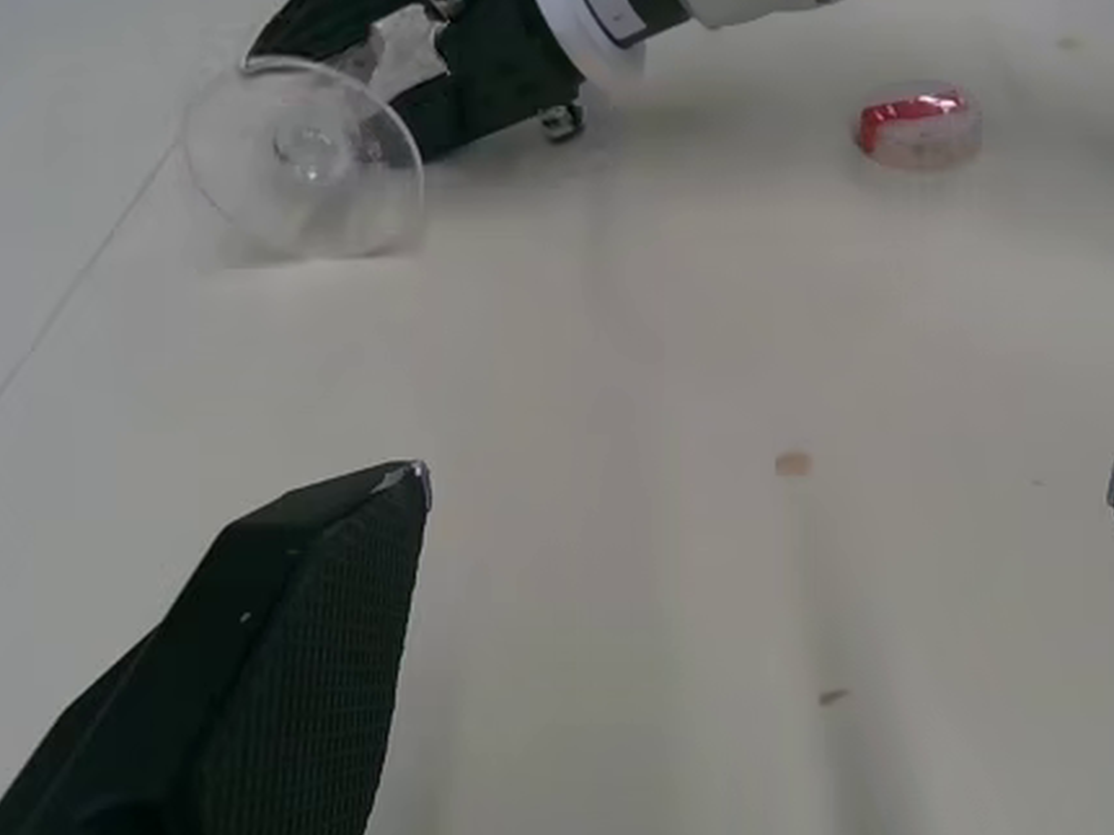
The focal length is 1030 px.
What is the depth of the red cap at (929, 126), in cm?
32.7
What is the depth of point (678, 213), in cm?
31.0
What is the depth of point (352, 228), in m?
0.317
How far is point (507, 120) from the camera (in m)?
0.322
